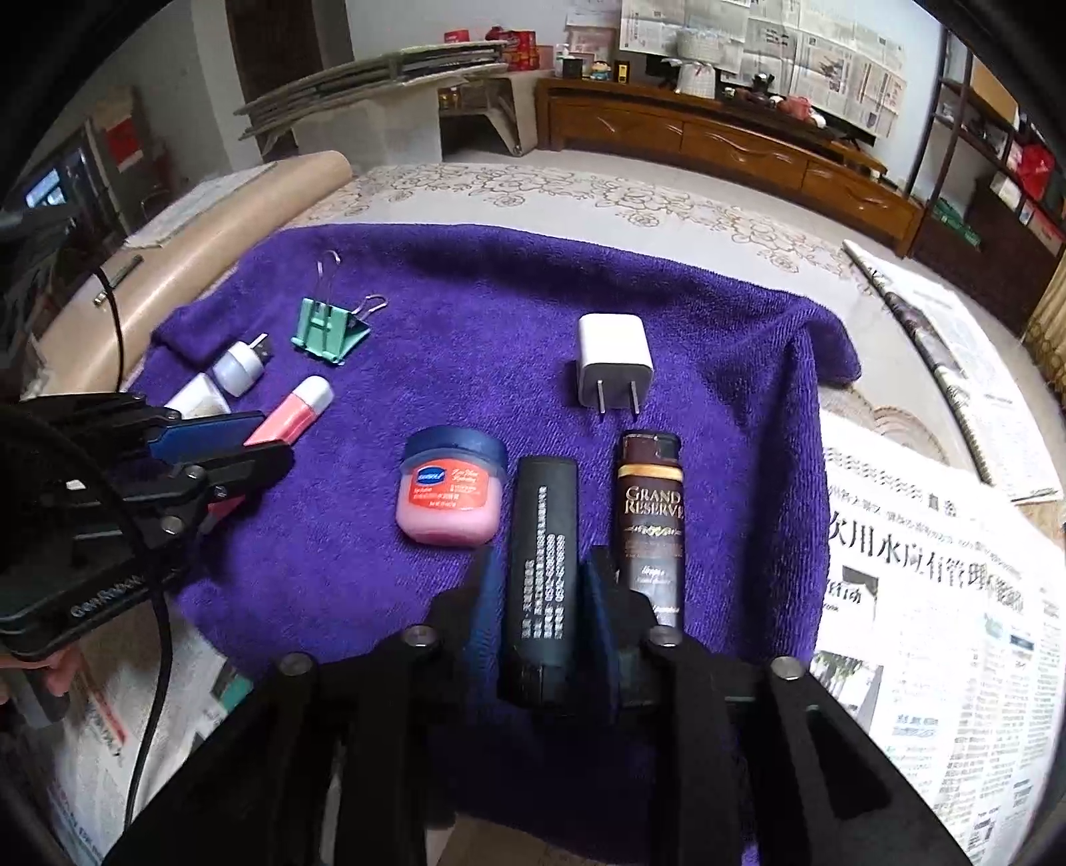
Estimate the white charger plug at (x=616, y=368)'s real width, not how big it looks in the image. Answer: 2.7 cm.
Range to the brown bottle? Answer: 12.8 cm.
